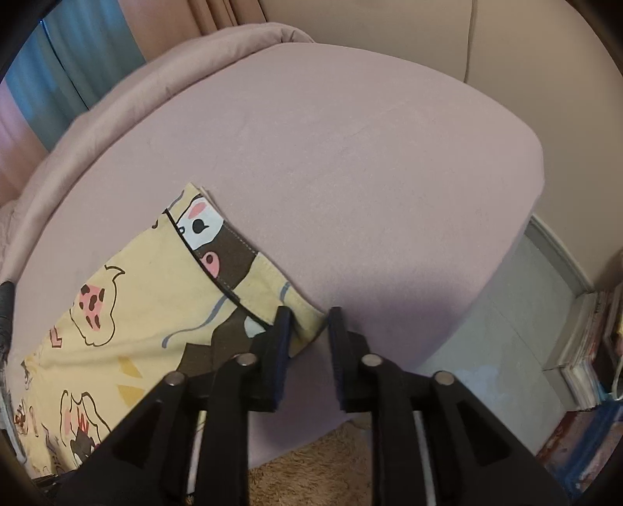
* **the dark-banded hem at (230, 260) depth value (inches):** 5.6
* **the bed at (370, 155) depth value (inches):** 6.8
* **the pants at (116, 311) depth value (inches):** 5.5
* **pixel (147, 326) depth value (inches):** 5.1
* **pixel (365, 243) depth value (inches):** 5.5
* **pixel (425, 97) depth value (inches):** 8.1
